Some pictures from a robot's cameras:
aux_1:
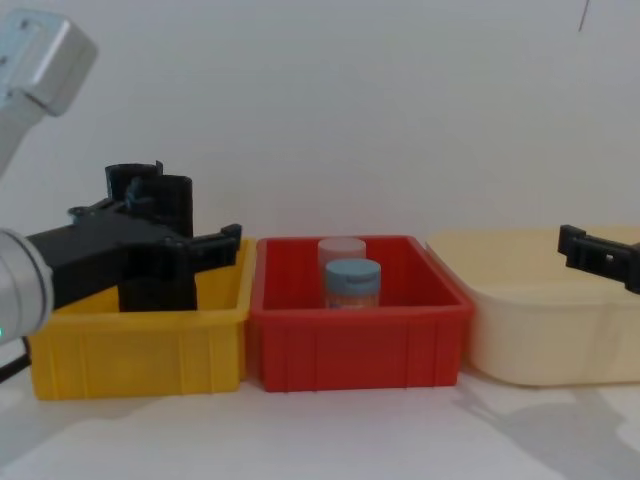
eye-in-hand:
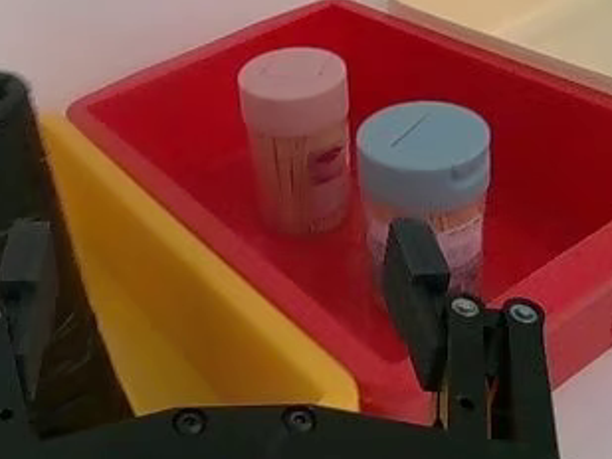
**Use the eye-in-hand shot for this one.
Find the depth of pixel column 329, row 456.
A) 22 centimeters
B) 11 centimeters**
B

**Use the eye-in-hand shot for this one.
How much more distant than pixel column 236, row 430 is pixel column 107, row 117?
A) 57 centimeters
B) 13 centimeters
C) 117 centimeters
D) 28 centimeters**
D

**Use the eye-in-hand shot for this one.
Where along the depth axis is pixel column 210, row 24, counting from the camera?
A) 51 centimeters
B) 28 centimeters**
A

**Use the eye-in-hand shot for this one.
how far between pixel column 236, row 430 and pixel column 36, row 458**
3 centimeters

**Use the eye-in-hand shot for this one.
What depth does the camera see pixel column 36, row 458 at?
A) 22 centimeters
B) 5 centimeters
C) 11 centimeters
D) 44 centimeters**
C

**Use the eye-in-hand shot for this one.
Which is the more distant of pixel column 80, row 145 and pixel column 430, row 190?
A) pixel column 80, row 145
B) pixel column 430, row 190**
A

